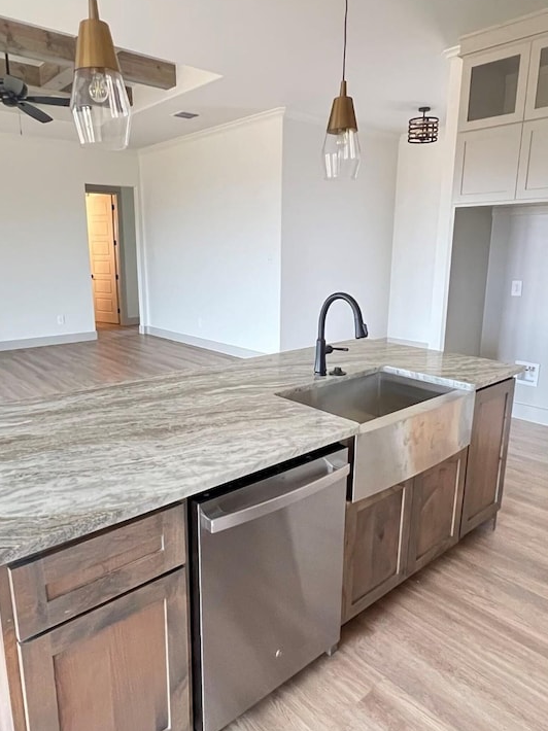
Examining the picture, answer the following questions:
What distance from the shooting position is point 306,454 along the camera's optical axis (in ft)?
4.94

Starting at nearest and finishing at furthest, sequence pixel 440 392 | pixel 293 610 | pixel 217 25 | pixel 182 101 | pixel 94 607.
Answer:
pixel 94 607 → pixel 293 610 → pixel 440 392 → pixel 217 25 → pixel 182 101

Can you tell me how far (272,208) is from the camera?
5546 millimetres

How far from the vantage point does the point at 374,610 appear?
2035mm

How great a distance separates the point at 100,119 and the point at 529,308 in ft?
12.4

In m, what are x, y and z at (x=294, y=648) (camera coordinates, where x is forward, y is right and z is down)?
(1.58, 0.06, 0.91)

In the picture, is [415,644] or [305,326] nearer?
[415,644]

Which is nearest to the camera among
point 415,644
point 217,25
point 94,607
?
point 94,607

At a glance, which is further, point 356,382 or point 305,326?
point 305,326

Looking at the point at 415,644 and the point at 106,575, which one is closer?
the point at 106,575

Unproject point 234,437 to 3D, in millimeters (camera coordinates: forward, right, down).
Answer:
(1449, -119, 213)

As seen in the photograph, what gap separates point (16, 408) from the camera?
65.0 inches

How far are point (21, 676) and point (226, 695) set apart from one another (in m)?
0.63

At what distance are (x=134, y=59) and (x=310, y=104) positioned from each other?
5.91 ft

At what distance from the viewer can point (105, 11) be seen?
9.91 ft

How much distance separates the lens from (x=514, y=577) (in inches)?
89.2

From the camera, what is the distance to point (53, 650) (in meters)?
1.03

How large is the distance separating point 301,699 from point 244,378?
1.17 metres

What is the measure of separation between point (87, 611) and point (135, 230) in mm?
7862

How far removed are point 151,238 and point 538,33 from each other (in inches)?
226

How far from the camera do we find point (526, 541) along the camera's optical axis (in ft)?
8.34

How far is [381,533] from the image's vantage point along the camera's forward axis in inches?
72.9

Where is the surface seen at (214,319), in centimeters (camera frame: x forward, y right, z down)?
(666, -82, -63)
